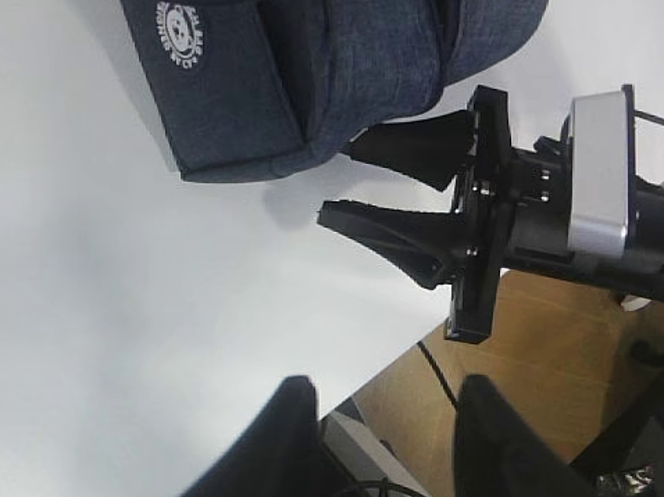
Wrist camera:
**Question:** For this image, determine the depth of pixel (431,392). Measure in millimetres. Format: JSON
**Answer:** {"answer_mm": 1382}

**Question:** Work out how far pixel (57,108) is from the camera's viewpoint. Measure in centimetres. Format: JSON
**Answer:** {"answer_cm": 34.9}

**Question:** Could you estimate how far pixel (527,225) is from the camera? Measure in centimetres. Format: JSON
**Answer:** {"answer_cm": 28.3}

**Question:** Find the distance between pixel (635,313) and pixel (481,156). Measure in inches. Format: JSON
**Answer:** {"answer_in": 61.7}

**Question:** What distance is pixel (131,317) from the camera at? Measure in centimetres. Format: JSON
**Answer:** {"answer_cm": 36.6}

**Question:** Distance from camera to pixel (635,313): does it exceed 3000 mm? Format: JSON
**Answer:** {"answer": false}

